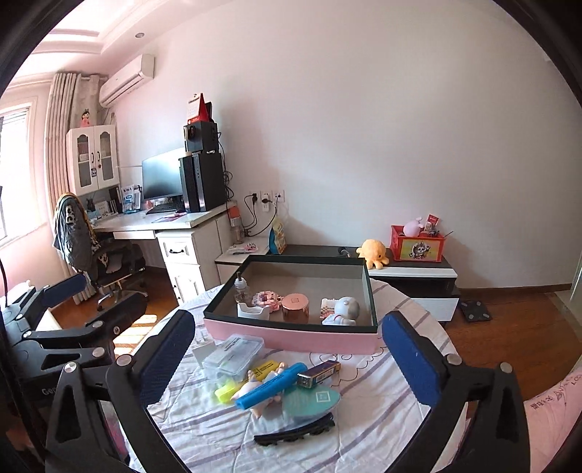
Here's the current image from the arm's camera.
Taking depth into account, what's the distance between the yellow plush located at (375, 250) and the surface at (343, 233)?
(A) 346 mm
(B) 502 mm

(A) 346 mm

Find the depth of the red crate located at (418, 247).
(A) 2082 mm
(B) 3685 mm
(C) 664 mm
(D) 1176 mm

(D) 1176 mm

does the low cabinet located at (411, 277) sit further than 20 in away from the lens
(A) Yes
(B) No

(A) Yes

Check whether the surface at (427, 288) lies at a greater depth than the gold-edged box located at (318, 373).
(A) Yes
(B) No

(A) Yes

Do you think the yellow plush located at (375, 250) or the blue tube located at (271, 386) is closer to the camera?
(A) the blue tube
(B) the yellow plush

(A) the blue tube

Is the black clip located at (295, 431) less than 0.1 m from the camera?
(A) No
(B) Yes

(A) No

